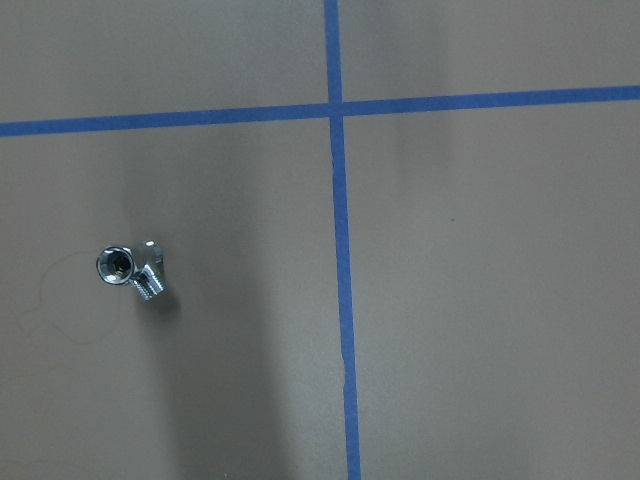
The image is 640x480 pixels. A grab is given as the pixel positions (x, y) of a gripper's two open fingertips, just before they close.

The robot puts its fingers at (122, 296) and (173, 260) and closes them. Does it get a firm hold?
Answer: Yes

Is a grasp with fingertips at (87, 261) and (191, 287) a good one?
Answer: Yes

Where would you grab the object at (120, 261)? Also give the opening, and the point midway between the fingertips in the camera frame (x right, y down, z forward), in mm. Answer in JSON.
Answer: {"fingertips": [[114, 286], [168, 249]], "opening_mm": 46, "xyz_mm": [-122, 20, 315]}

